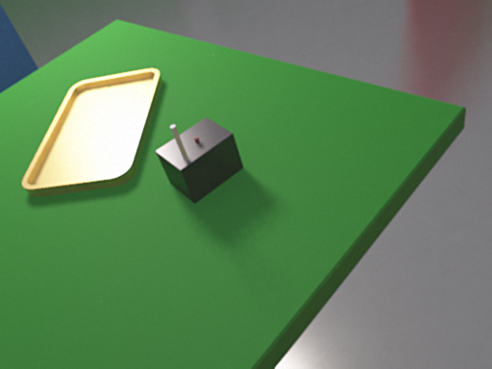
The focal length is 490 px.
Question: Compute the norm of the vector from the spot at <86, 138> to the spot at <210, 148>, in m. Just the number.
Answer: 0.213

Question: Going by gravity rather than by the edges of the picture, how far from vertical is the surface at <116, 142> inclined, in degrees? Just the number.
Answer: 90

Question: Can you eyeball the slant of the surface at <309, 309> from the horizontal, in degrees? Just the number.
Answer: 89

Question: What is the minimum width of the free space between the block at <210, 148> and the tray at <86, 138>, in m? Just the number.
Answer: 0.050

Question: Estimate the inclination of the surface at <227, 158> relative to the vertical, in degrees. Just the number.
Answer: 0

